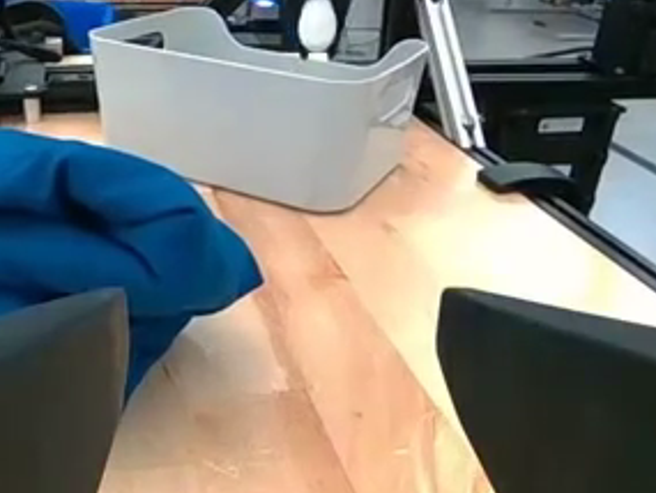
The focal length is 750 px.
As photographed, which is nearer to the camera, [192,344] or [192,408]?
[192,408]

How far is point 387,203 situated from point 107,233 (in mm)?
256

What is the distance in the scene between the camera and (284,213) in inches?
17.03

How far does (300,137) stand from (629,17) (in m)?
0.439

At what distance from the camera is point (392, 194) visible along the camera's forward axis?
473 millimetres

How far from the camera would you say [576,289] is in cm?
38.4

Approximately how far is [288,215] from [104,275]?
0.708 ft

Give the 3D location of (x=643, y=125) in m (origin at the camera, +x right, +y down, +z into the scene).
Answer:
(1.321, -0.520, 3.345)

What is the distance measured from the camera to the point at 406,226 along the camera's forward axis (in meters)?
0.433

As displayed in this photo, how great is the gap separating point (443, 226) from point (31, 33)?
43.4cm

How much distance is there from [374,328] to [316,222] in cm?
10.5

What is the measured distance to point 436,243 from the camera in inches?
16.45

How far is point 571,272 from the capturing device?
0.399 m

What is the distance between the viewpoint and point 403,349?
32.3cm

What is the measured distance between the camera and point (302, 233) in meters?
0.410

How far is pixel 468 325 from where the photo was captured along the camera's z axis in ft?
0.331

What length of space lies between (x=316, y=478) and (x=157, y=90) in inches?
10.62

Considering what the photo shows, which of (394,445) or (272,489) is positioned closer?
(272,489)

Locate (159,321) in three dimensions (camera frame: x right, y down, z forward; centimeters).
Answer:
(-6.2, 2.7, 27.0)

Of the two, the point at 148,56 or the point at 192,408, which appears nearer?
the point at 192,408

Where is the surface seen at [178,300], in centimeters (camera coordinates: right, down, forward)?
(-4.8, 1.7, 23.3)

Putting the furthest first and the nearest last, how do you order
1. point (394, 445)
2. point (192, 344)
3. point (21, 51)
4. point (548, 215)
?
point (21, 51), point (548, 215), point (192, 344), point (394, 445)

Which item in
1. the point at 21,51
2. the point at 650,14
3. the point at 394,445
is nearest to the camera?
the point at 394,445
